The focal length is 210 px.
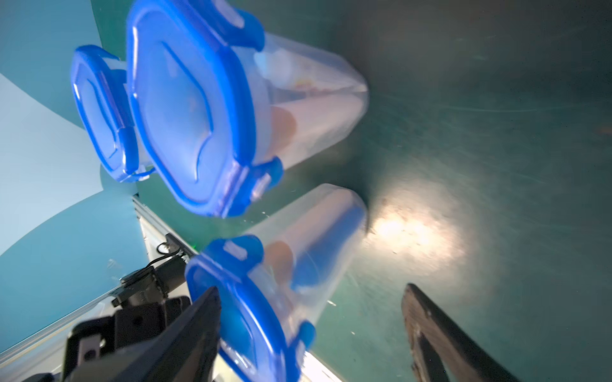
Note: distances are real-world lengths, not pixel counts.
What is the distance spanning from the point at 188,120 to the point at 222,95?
0.029m

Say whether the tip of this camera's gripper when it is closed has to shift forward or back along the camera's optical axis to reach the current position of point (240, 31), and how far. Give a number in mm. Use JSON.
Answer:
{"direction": "back", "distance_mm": 20}

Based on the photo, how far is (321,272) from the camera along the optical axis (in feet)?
0.485

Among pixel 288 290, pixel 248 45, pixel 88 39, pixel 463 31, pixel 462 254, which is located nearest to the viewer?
pixel 248 45

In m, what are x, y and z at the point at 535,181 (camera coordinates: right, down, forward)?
(0.153, 0.002, 0.143)

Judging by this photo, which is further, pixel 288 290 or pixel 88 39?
pixel 88 39

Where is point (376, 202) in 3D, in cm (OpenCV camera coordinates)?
(6.9, 2.1, 21.0)

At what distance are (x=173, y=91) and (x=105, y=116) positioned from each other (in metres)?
0.096

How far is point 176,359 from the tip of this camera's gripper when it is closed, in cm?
5.0

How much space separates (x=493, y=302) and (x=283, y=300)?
0.593 ft

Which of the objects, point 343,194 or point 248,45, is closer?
point 248,45

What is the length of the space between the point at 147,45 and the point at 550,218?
251 millimetres

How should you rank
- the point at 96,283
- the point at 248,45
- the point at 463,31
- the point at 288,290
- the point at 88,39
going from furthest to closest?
1. the point at 96,283
2. the point at 88,39
3. the point at 463,31
4. the point at 288,290
5. the point at 248,45

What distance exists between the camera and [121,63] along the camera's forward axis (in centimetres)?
14.5

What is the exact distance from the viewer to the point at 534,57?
128mm

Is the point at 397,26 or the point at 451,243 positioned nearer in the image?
the point at 397,26

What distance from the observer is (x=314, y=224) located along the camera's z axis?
168 millimetres

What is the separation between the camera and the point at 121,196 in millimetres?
641

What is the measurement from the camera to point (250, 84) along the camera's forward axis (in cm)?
7.6

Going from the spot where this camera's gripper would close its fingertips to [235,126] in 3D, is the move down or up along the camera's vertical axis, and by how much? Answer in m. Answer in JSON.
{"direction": "up", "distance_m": 0.068}

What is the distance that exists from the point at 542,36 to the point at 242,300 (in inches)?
8.44

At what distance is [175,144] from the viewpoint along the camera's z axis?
0.337 ft

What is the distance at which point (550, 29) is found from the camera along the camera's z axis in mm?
121

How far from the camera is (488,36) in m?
0.136

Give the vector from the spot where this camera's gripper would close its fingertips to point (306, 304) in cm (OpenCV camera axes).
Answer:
(0.0, 2.0, 3.3)

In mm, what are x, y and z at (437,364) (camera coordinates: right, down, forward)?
(48, 63, 78)

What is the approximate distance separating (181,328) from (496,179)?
201mm
